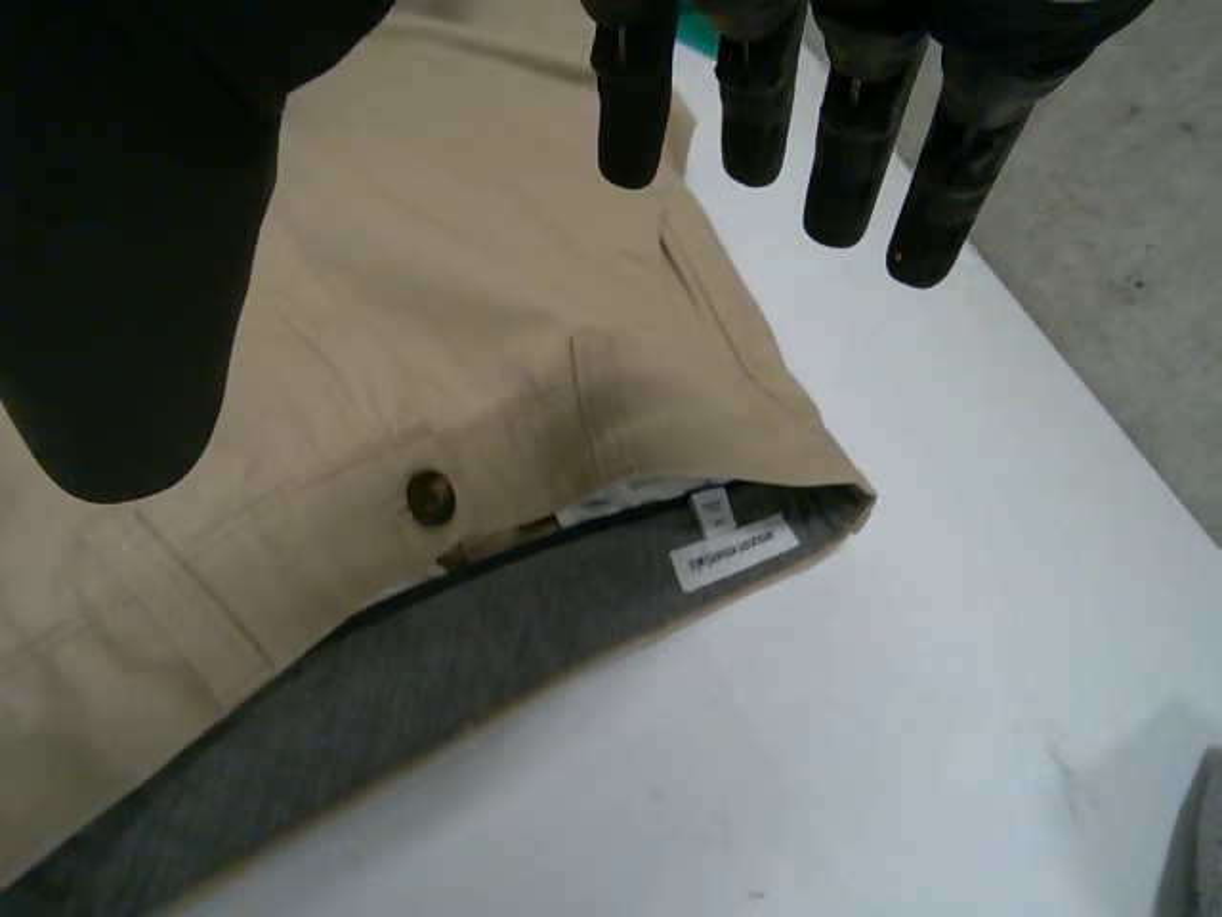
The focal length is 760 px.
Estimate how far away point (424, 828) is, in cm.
20.1
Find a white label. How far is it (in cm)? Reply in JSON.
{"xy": [736, 551], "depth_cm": 31.5}
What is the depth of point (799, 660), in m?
0.302
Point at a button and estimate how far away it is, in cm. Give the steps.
Position in the image: (430, 497)
Edges: (430, 470), (430, 528)
Size in pixels = 528 − 470 = 58 px
Real size ≈ 1.9 cm
Distance = focal length × real size / size in pixels = 760 × 1.9 / 58 = 24.9 cm
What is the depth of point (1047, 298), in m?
0.660
